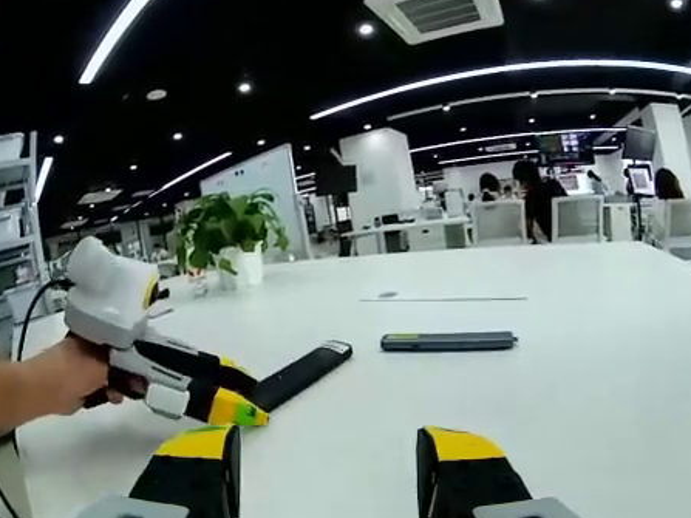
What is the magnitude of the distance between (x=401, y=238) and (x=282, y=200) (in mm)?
2717

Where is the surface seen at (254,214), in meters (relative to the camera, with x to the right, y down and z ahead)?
(-0.252, -0.128, 0.881)

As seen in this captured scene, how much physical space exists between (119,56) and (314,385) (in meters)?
3.264

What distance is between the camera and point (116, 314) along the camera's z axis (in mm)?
188

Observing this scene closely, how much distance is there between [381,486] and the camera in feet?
0.502

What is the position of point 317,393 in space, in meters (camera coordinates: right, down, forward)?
(-0.024, 0.121, 0.275)

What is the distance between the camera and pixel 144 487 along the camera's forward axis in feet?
0.181

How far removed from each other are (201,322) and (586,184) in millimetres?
3429

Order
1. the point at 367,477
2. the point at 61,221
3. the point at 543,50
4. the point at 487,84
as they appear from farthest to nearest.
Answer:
the point at 61,221 → the point at 487,84 → the point at 543,50 → the point at 367,477

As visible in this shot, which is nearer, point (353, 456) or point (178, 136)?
point (353, 456)

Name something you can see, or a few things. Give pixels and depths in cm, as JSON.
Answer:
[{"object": "remote", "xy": [297, 374], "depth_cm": 29.4}]

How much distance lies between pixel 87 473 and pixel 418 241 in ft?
11.307

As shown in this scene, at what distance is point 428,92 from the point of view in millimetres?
4342

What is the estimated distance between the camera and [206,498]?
5.8cm

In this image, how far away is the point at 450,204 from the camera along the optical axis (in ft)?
18.144

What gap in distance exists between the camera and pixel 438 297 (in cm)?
53.1

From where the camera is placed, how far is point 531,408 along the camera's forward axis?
0.193m

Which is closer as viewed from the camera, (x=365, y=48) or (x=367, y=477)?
(x=367, y=477)
